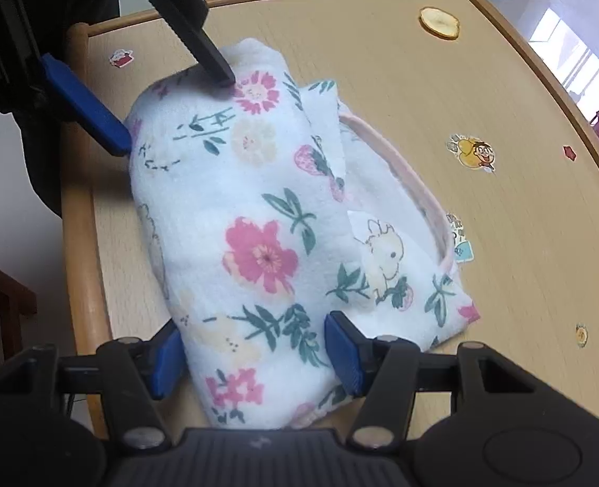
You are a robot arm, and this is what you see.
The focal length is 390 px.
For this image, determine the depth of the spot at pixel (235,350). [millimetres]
~120 millimetres.
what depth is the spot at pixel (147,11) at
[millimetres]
~252 millimetres.
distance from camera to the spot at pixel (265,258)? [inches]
~5.1 inches.
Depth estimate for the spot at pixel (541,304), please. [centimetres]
~19.4 centimetres.
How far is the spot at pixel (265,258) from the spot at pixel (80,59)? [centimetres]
~22.0 centimetres.
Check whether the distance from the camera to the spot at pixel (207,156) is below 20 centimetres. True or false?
True.
